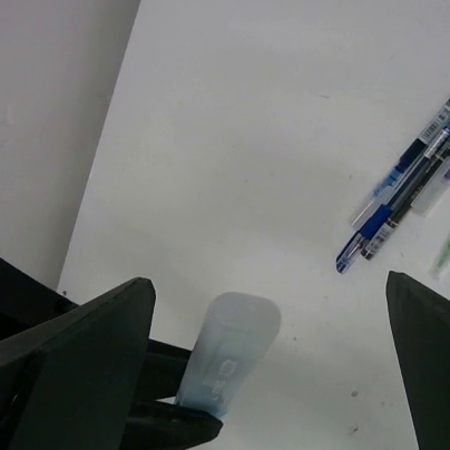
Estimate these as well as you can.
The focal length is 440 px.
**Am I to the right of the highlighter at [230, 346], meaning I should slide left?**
yes

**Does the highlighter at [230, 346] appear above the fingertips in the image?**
no

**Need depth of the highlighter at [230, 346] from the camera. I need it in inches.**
5.6

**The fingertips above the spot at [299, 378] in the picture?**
yes

